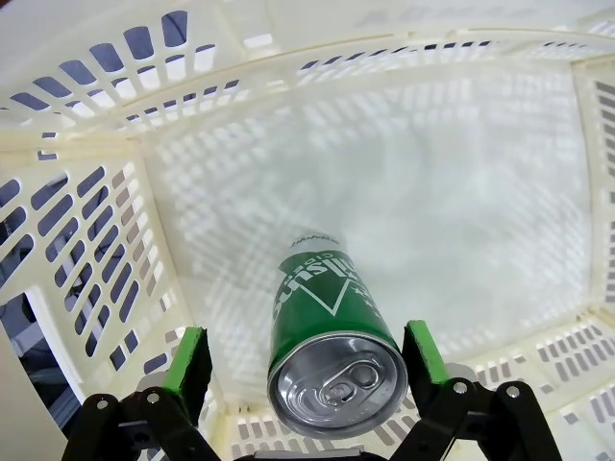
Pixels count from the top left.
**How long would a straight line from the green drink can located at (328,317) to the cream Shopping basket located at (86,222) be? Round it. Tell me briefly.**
Approximately 13 centimetres.

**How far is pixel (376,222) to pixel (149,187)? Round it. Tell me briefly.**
Best guess: 16 centimetres.

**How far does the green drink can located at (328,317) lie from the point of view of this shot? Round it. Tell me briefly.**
12 centimetres or so.

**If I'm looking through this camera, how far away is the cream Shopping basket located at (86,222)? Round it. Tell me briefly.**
It's 15 centimetres away.

